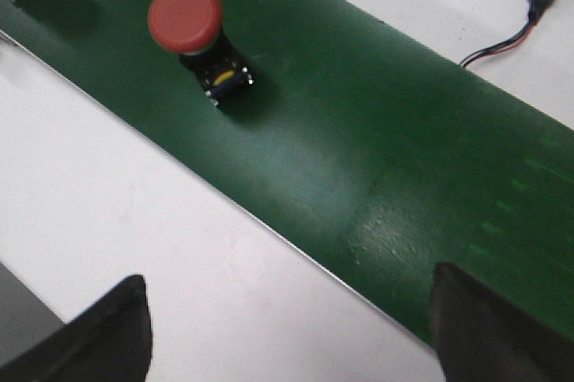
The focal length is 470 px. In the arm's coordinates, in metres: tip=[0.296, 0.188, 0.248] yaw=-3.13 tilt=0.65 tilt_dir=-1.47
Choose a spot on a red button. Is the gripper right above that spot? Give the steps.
Red button: pixel (185, 11)
Going straight down, the gripper lands at: (320, 312)
Gap right in the image ≈ -0.057 m
Gap up in the image ≈ 0.145 m
Image right, in the arm's axes = (cos(yaw), sin(yaw)) = (cos(-3.13), sin(-3.13)) = (-1.000, -0.012)
Image up, in the arm's axes = (-sin(yaw), cos(yaw)) = (0.012, -1.000)
Move = gap right × image right + gap up × image up = -0.057 × (-1.000, -0.012) + 0.145 × (0.012, -1.000) = (0.059, -0.144) m
New position = tip + move = (0.296, 0.188) + (0.059, -0.144) = (0.355, 0.044) m
Distance to move = √(0.059² + (-0.144)²) = 0.156 m
Lined up (within 0.02 m)? 0.156 ≥ 0.02, so no
